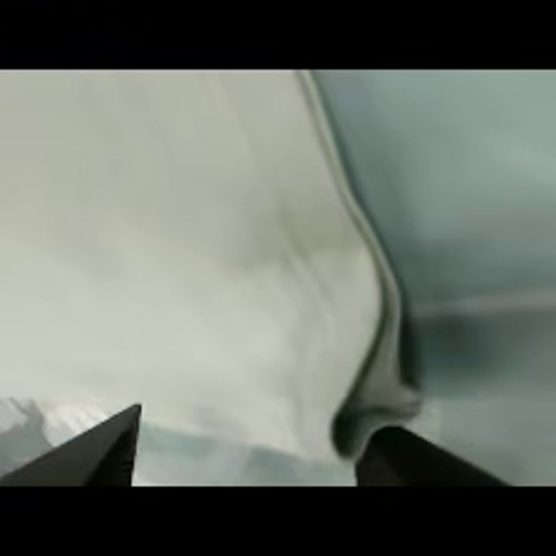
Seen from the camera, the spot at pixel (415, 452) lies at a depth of 152 millimetres.
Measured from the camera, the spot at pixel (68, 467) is 140 millimetres away.
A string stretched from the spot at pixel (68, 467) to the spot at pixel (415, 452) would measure 90 millimetres.
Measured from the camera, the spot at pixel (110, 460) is 161 millimetres away.
